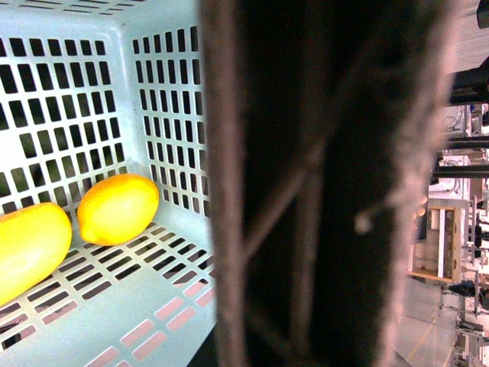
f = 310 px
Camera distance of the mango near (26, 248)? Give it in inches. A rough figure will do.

About 9 inches.

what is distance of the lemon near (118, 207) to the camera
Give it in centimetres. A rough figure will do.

Somewhere near 29 centimetres.

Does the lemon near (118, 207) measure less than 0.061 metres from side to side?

No.

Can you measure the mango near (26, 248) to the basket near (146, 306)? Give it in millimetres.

About 105 millimetres, straight-line.

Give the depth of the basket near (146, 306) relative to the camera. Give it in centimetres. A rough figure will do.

Close to 26 centimetres.

